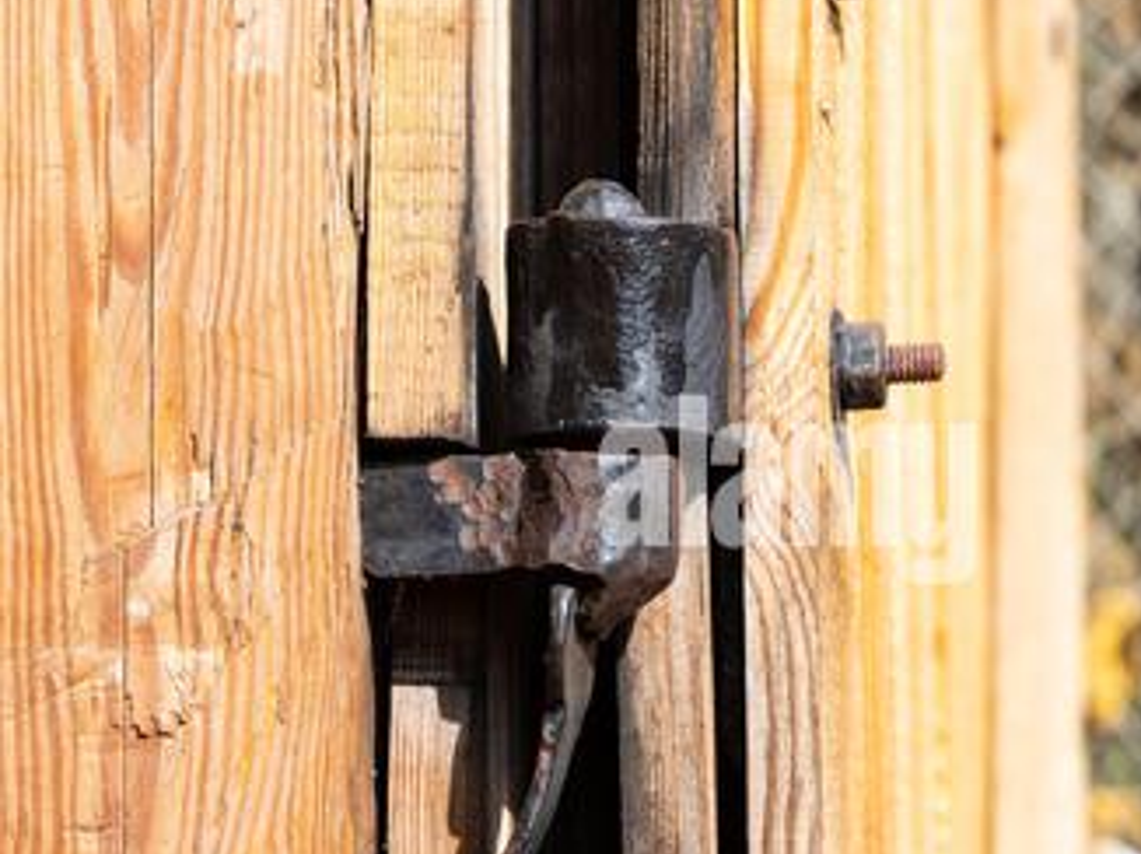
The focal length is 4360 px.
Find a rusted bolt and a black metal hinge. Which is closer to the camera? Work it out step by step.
Rusted bolt: at (876, 365), depth ≈ 147.4 cm
Black metal hinge: at (572, 470), depth ≈ 133.6 cm
Comparison: 133.6 < 147.4
Closer: black metal hinge
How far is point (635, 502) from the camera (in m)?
1.34
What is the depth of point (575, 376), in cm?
133.9
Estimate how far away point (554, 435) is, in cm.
134.3
